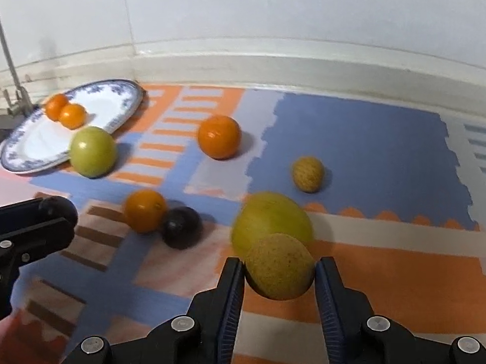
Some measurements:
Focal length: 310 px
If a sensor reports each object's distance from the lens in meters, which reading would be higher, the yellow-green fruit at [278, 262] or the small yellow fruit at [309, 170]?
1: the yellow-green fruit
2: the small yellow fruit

2: the small yellow fruit

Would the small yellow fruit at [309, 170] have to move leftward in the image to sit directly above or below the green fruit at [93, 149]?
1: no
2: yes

2: yes

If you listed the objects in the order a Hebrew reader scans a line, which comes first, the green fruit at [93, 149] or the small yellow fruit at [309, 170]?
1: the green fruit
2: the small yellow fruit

2: the small yellow fruit

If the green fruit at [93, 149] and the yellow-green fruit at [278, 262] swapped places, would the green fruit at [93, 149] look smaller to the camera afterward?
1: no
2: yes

1: no

